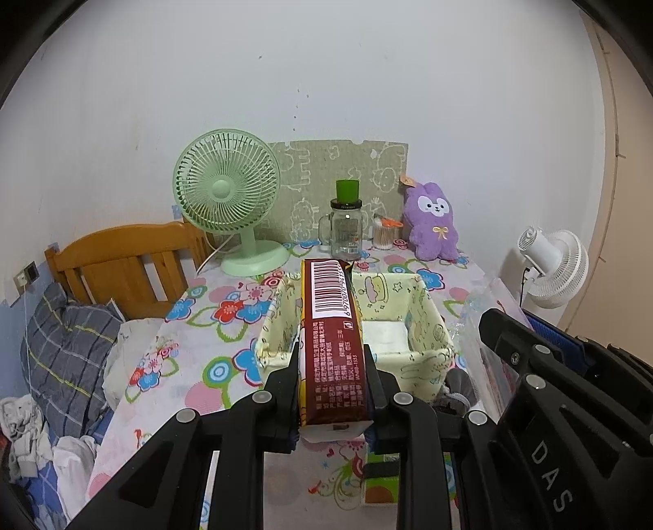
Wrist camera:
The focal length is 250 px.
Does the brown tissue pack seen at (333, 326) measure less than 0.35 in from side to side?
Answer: No
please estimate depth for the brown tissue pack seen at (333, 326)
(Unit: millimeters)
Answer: Maybe 89 mm.
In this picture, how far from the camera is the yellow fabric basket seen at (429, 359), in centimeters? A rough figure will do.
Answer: Depth: 22 cm.
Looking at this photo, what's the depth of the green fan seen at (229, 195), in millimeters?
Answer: Around 414 mm.
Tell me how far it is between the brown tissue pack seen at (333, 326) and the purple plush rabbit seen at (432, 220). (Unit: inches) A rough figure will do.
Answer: Estimated: 23 in.
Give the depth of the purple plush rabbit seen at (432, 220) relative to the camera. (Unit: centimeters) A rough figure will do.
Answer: Close to 58 cm.
